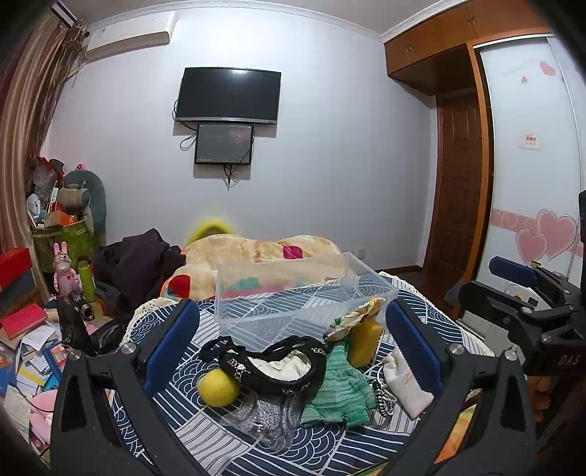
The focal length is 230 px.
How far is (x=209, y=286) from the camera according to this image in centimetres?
68.3

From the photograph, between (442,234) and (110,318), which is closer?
(110,318)

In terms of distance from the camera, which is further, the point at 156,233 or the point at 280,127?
the point at 280,127

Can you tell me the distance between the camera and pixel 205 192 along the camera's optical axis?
1.529 m

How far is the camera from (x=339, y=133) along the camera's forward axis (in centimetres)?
170.8

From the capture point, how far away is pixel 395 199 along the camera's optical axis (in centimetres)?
204.0

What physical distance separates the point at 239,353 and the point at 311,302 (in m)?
0.212

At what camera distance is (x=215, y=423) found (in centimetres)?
17.0

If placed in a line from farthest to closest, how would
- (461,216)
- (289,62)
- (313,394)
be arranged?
(461,216) > (289,62) > (313,394)

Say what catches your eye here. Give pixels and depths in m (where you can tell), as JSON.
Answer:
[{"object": "clear rigid plastic box", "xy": [304, 297]}, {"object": "plush beige blanket", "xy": [253, 253], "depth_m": 0.877}, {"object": "crinkled clear plastic bag", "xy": [264, 417]}, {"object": "fuzzy yellow ball", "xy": [219, 386], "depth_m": 0.184}, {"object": "green ribbed knit garment", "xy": [339, 385], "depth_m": 0.199}, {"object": "black fabric bag", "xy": [278, 366], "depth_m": 0.214}]

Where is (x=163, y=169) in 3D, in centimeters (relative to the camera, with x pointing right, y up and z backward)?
(-93.8, 48.8, -138.7)

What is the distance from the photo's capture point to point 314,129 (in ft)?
5.388

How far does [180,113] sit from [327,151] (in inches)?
46.34

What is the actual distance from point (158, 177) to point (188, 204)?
1.050 feet

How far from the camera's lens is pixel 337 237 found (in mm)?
1947

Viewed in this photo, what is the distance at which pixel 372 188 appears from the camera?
76.04 inches

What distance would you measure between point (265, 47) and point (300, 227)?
1561 millimetres

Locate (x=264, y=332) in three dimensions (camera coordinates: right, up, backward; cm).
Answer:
(-3.6, -12.0, -26.4)
